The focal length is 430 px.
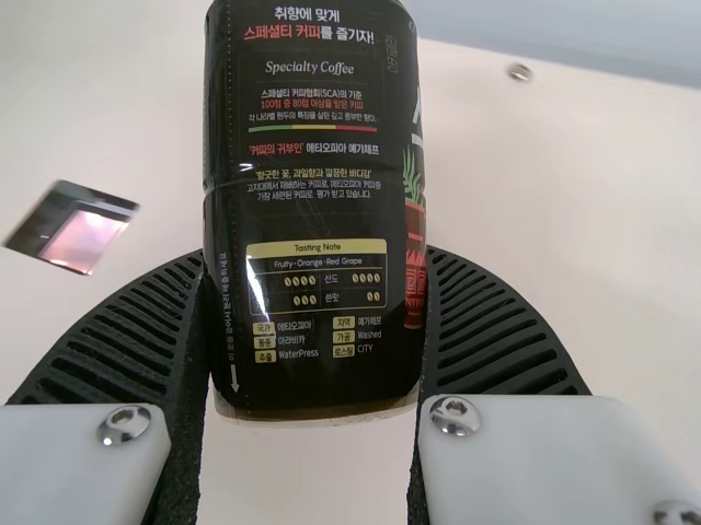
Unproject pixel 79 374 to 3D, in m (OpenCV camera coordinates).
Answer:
(-0.050, 0.021, 0.079)

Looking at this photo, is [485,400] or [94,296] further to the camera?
[94,296]

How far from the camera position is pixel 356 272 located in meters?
0.097

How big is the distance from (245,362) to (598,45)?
35.5 cm

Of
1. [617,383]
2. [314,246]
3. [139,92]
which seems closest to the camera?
[314,246]

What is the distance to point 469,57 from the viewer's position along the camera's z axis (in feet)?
1.007

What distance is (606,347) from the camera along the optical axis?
0.204 m

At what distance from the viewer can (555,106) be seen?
0.280 metres

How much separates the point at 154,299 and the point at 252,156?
3.9 centimetres

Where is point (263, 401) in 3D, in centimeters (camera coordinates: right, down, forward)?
(-1.9, 3.1, 9.4)

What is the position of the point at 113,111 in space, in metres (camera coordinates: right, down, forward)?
(-0.162, -0.103, 0.290)

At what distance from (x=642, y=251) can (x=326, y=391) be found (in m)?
0.211

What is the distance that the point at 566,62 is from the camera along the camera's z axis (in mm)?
335

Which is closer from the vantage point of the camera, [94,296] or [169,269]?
[169,269]

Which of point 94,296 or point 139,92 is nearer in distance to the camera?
point 94,296

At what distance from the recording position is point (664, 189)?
0.246 m

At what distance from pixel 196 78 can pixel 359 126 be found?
0.253m

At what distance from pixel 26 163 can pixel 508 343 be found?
310 millimetres

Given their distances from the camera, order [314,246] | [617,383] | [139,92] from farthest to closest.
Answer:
1. [139,92]
2. [617,383]
3. [314,246]

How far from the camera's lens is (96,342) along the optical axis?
8.4 centimetres

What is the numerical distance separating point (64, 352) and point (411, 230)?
0.251ft

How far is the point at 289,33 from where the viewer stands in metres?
0.097

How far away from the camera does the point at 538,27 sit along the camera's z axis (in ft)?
1.057
